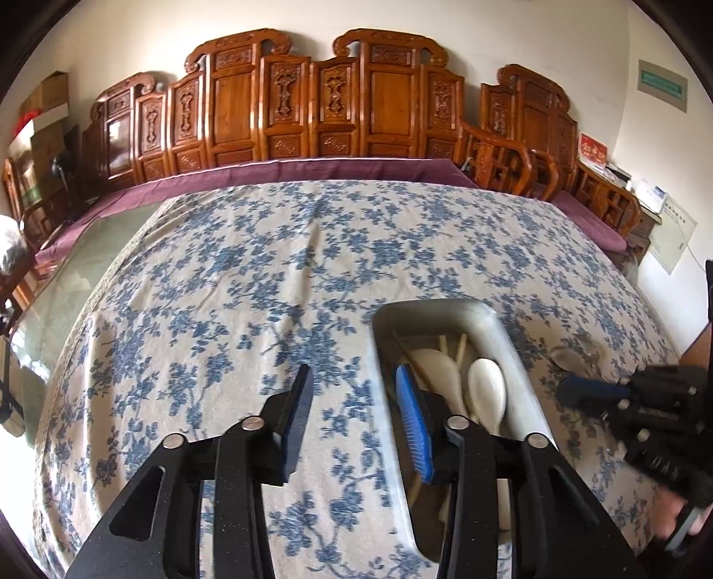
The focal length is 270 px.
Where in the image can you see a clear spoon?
(568, 356)

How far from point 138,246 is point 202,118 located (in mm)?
957

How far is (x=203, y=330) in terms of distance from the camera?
271 mm

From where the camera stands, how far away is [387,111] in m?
0.986

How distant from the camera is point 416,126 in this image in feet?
3.366

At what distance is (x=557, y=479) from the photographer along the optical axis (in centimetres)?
4.9

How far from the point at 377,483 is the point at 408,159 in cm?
119.7

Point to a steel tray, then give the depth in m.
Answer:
[489, 332], 0.242 m

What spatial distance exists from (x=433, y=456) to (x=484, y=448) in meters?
0.015

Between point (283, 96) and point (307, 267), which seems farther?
point (283, 96)

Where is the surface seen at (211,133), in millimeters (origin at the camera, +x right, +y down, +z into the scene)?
(-663, -777, 951)

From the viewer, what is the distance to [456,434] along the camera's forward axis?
0.239ft

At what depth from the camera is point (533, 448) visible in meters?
0.060

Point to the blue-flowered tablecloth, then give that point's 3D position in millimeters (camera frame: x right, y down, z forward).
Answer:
(268, 276), at (-113, -34, 337)

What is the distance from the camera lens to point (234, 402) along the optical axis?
8.59 inches

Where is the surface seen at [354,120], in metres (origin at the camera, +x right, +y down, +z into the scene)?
(-0.005, -0.791, 1.001)

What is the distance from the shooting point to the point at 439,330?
10.62 inches

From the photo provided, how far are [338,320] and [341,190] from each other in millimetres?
347

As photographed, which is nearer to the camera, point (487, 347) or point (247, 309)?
point (487, 347)

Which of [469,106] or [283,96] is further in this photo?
[469,106]
